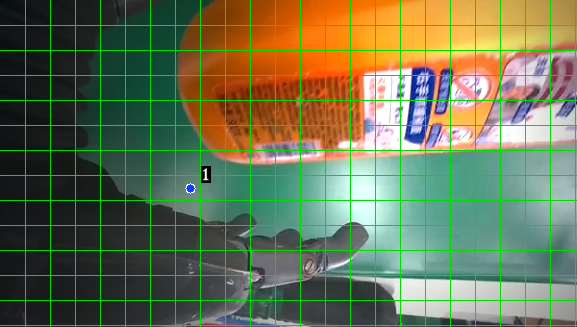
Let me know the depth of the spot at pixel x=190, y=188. Close to 37 cm.
